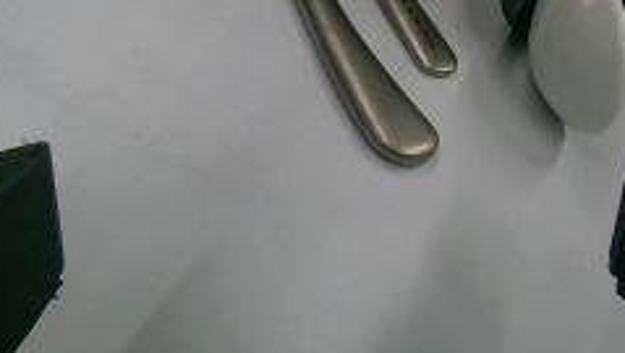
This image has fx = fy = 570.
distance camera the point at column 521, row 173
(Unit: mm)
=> 161
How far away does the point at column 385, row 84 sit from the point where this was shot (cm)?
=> 16.4
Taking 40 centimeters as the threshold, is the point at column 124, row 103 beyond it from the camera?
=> no
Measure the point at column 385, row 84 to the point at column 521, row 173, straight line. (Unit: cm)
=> 4.5
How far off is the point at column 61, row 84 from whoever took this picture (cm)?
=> 15.2
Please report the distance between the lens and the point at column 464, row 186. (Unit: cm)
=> 15.5
